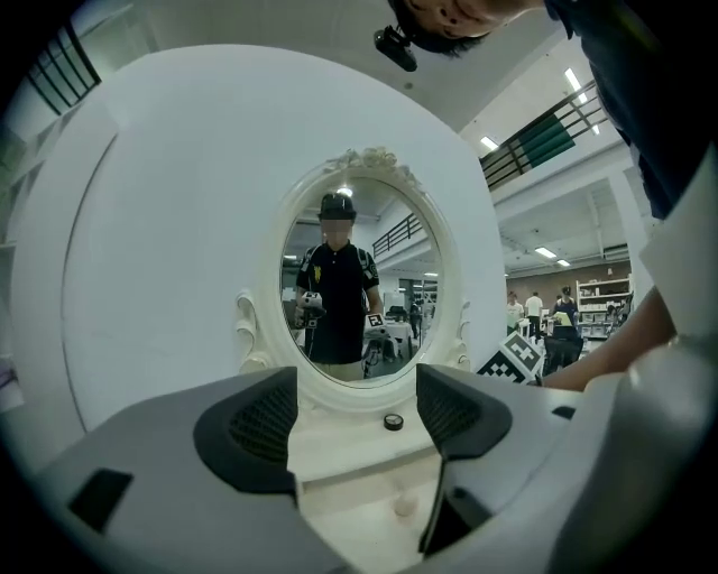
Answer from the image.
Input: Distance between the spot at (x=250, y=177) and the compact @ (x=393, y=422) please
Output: 739 mm
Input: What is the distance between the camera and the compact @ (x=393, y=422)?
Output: 345 mm
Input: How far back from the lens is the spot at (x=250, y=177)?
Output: 374 mm
